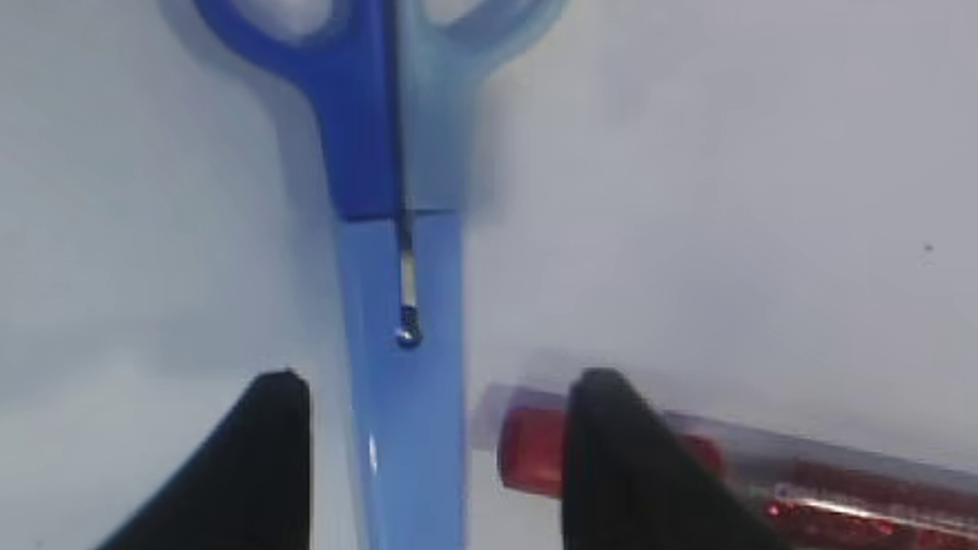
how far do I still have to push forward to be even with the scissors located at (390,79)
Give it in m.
0.044 m along the approach axis.
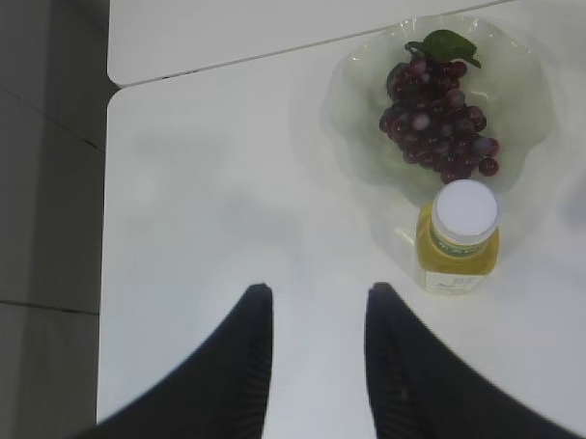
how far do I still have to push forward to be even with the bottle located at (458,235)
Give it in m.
0.170 m along the approach axis.
